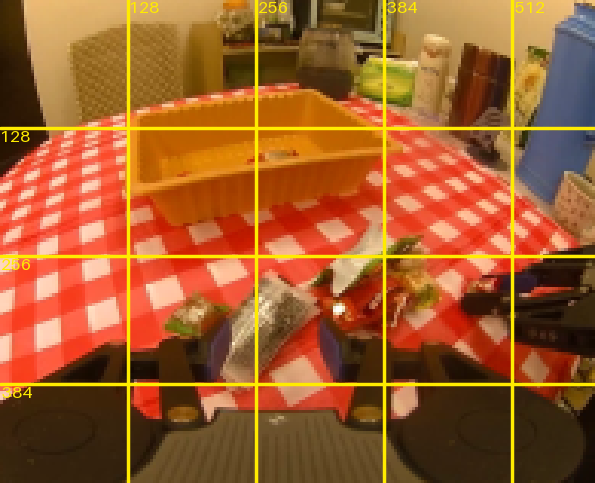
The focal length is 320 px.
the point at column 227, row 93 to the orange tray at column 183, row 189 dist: 49.1 cm
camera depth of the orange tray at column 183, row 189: 25.0 cm
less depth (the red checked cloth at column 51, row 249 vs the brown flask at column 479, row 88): the red checked cloth
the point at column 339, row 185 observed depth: 33.6 cm
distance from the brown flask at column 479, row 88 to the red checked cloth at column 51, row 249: 69.7 cm
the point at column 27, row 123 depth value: 190.9 cm
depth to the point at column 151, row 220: 29.4 cm
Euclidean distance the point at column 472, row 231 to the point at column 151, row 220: 34.5 cm
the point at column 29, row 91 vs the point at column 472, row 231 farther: the point at column 29, row 91
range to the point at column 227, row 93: 64.2 cm
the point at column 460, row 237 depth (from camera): 30.7 cm
